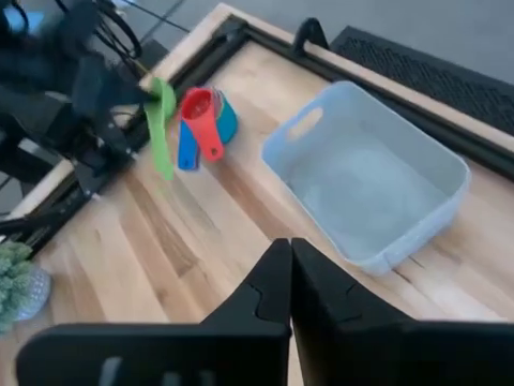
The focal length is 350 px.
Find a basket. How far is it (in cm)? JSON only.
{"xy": [368, 187], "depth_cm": 42.0}
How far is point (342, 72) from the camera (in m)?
0.500
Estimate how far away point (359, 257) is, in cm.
38.8
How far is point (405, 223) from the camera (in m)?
0.383
